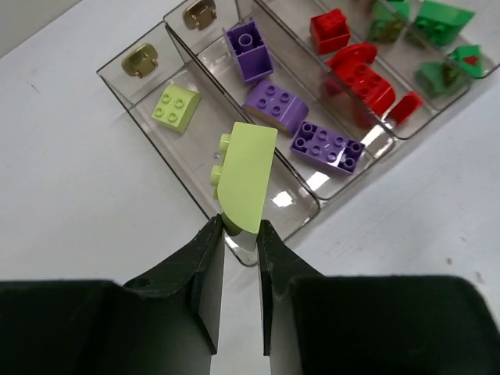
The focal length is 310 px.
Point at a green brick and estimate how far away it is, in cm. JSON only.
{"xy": [386, 27], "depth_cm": 29.6}
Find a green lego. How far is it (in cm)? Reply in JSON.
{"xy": [176, 107], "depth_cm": 31.0}
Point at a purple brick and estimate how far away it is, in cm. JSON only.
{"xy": [325, 148], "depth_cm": 28.4}
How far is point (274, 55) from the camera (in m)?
0.329
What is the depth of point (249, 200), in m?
0.127
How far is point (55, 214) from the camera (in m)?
0.327
